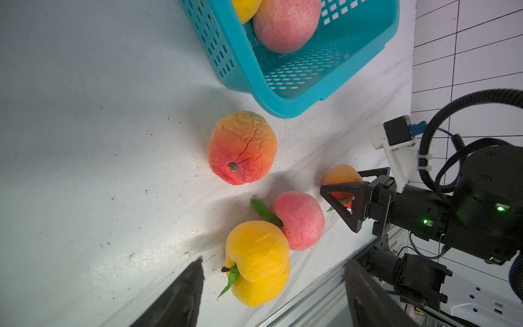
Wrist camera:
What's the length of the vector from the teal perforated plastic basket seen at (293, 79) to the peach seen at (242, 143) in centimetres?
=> Estimated: 8 cm.
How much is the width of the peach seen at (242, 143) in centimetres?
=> Looks like 6 cm.
